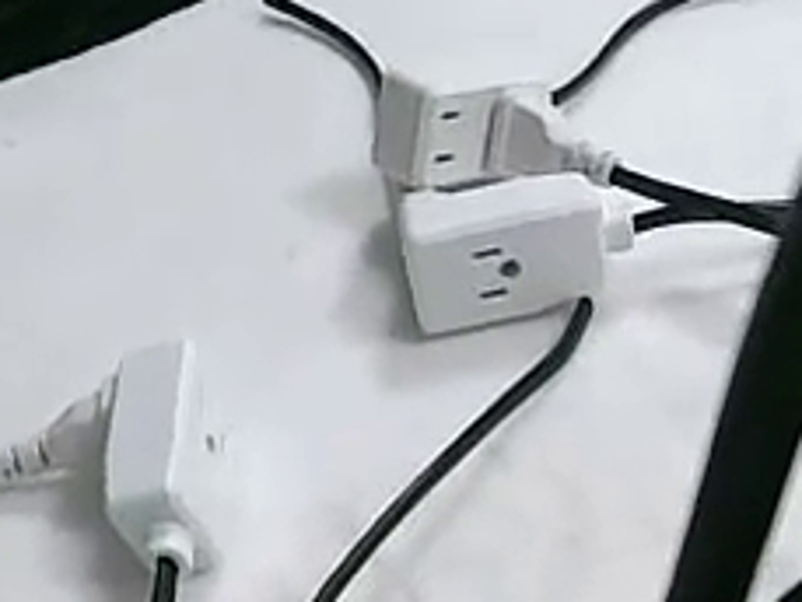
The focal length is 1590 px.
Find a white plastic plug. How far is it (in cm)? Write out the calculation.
Location: (502, 250)
Endpoints: (408, 266), (628, 226)
Size in pixels = √((628 - 408)² + (266 - 226)²) = 224 px
Physical size ≈ 5.3 cm
Distance from the camera = focal length · physical size / size in pixels = 1590 · 5.3 / 224 = 37.6 cm
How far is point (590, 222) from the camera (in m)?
0.352
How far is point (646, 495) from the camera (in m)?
0.317
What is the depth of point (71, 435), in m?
0.342
